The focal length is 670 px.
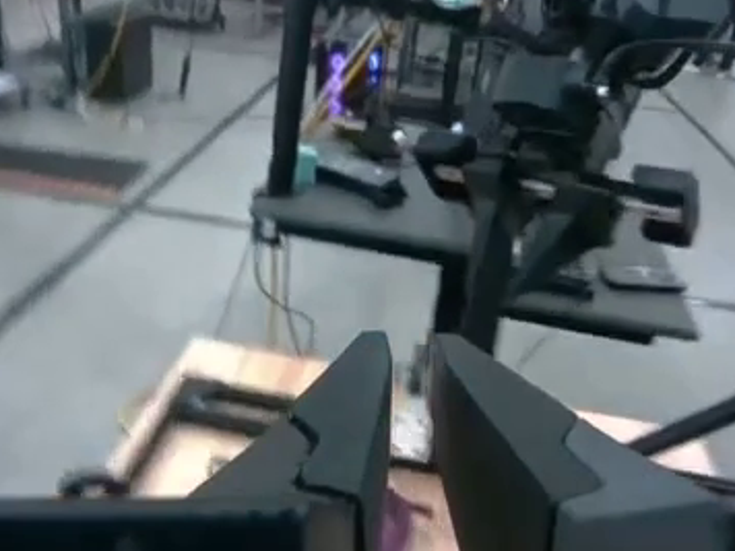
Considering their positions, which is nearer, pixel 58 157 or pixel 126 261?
pixel 126 261

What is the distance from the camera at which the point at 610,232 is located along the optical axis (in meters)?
0.42

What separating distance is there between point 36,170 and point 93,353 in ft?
5.23

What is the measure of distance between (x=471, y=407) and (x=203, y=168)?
367.9 centimetres

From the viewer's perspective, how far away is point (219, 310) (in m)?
2.51

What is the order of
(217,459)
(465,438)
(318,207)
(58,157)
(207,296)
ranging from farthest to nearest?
(58,157) → (207,296) → (318,207) → (217,459) → (465,438)

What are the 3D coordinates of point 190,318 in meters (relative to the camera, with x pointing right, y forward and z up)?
(-0.648, 2.440, -0.156)

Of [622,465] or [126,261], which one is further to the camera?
[126,261]

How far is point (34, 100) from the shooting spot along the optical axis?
4197 mm

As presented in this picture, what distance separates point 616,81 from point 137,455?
67.9cm

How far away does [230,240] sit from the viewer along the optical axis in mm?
2965

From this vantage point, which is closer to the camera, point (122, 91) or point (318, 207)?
point (318, 207)

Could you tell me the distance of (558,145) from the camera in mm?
420

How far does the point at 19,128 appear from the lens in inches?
148.63

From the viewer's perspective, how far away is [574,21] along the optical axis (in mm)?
440

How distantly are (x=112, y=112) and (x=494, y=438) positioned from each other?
178.41 inches

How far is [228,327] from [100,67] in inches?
106.32

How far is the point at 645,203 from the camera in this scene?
1.335 feet

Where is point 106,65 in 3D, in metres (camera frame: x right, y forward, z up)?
(-1.711, 4.250, 1.377)

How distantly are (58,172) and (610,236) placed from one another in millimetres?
3434

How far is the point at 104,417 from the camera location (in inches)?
78.12

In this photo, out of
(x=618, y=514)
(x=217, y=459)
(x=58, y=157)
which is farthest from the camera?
(x=58, y=157)

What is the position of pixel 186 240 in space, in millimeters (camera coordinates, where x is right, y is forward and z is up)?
(-799, 2921, 157)
